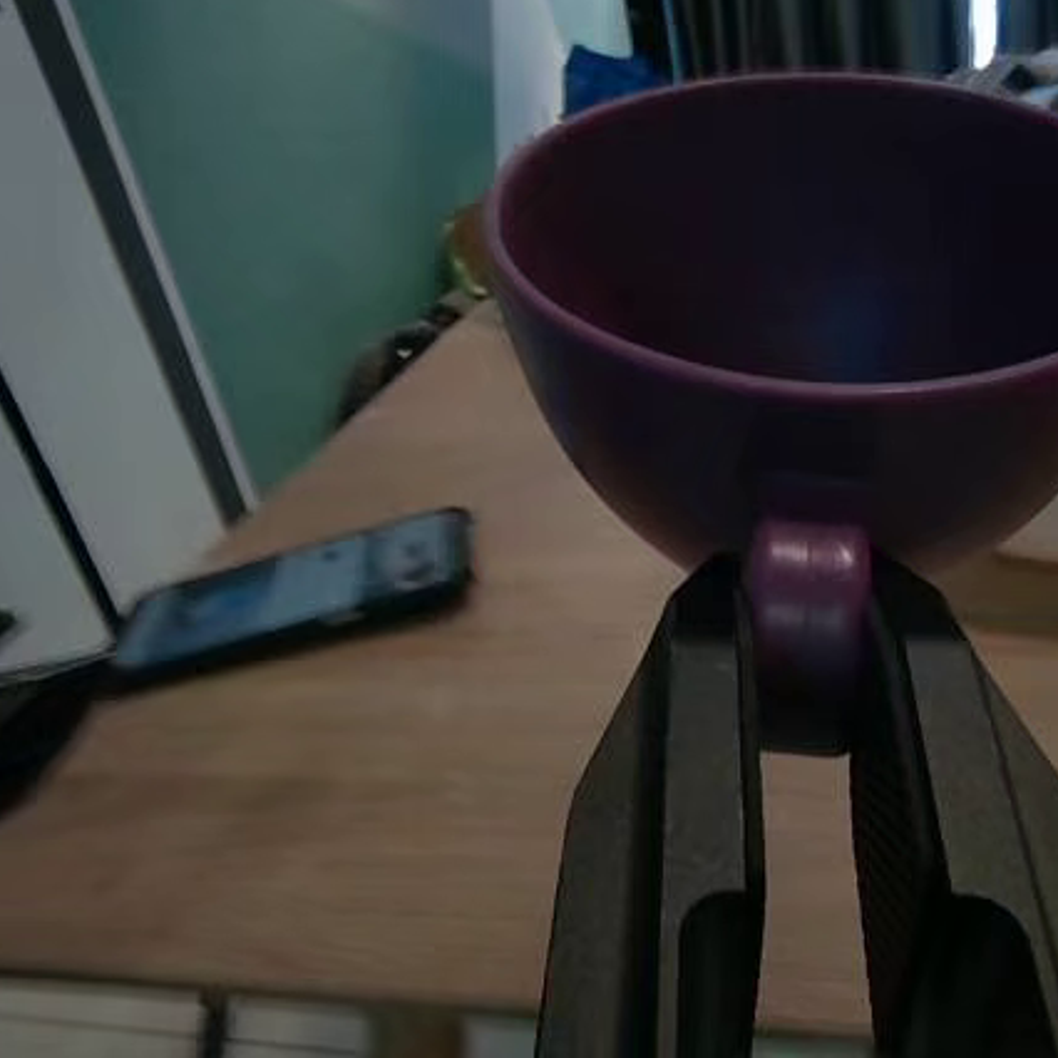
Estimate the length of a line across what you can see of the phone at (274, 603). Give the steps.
Physical size ≈ 15.3 cm
Edges: (117, 647), (469, 550)
Size in pixels = √((469 - 117)² + (647 - 550)²) = 365 px
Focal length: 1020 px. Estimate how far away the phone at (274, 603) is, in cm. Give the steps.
Depth = focal length · physical size / size in pixels = 1020 · 15.3 / 365 = 42.8 cm
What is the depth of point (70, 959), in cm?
28.6
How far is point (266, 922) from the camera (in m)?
0.29
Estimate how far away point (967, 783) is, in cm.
7.2
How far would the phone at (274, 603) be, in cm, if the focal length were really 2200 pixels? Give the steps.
Depth = focal length · physical size / size in pixels = 2200 · 15.3 / 365 = 92.2 cm
